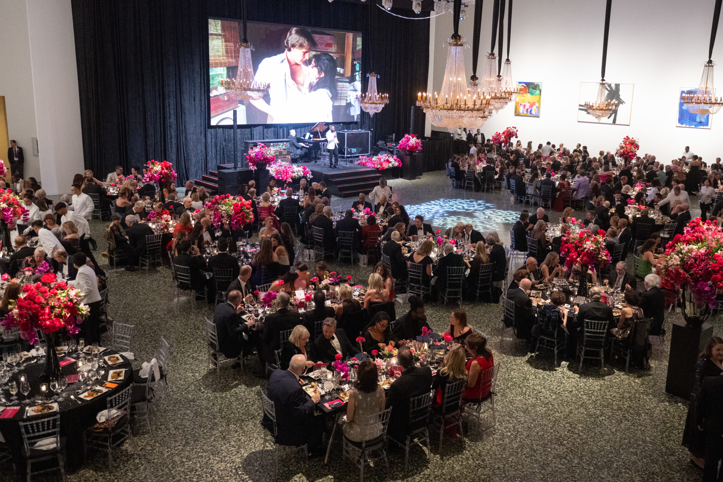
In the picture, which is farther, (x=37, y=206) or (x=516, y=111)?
(x=516, y=111)

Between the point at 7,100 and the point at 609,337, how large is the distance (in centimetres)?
1636

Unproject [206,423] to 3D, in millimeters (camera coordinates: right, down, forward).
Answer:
(-1647, 1947, 6488)

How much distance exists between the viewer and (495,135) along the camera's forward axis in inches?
936

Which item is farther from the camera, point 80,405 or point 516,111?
point 516,111

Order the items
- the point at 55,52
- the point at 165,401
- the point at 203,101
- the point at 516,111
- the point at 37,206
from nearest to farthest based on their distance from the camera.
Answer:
the point at 165,401
the point at 37,206
the point at 55,52
the point at 203,101
the point at 516,111

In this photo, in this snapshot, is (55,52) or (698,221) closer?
(698,221)

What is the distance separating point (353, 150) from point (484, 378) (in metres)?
16.0

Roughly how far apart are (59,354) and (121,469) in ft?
4.93

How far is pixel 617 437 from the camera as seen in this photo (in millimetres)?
6434

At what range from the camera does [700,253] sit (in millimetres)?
6706

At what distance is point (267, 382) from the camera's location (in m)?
7.42

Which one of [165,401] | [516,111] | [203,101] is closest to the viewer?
[165,401]

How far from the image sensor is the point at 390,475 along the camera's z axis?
18.8 feet

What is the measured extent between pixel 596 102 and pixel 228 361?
38.1ft

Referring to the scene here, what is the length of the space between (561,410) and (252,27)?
16092 millimetres

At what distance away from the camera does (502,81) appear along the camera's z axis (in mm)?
21215

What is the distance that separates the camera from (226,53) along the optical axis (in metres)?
18.8

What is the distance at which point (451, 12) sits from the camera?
25.3 meters

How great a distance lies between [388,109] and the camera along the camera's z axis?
24.4 m

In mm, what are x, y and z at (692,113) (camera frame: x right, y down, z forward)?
(11018, -4247, 20423)

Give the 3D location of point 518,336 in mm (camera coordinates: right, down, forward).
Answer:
(2113, 1283, 8262)

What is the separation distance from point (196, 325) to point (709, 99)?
13.5 m
